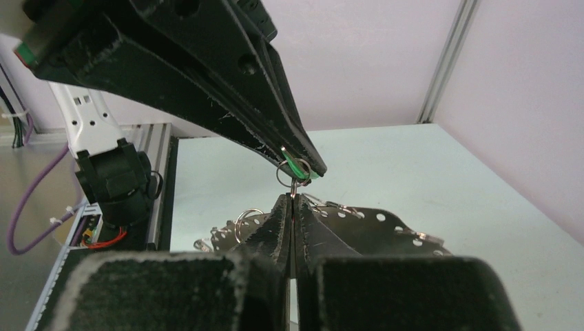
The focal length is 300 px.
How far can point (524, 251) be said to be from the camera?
505 mm

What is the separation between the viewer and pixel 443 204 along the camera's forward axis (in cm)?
58.3

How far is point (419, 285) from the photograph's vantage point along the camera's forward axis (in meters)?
0.032

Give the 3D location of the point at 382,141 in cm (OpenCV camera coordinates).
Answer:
(22.3, -6.3, 74.8)

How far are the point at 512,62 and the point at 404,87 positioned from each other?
0.844 ft

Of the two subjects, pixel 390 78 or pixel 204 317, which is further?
pixel 390 78

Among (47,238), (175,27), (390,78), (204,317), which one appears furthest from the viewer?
(390,78)

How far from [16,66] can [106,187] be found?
412 mm

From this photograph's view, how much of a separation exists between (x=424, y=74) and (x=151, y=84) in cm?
85.6

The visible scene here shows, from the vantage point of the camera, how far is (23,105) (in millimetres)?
621

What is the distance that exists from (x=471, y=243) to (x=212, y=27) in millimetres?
559

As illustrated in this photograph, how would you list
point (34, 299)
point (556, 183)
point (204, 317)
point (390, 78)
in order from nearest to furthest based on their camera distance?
point (204, 317), point (34, 299), point (556, 183), point (390, 78)

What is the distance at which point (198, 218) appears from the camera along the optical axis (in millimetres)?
505

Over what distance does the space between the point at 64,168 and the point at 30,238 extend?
17.4 cm

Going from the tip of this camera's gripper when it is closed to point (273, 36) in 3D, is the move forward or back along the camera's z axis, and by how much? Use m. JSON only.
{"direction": "forward", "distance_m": 0.021}

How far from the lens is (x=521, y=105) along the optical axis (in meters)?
0.618

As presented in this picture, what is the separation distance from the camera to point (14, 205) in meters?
0.496

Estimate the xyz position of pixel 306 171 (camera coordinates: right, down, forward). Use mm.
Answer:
(6, 2, 156)

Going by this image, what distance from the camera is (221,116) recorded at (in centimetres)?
12.6

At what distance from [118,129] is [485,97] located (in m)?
0.763

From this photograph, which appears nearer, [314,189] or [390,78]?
[314,189]

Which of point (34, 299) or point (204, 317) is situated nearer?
point (204, 317)

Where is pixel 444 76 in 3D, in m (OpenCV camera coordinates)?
(0.411, -0.248, 0.806)

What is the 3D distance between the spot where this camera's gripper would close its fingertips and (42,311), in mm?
411

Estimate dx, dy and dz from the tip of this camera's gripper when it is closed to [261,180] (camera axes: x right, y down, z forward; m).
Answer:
(-0.066, 0.010, 0.447)

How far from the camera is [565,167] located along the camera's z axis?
1.800 feet

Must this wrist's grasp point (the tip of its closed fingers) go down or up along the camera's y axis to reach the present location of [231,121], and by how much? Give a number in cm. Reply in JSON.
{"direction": "up", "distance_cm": 3.7}
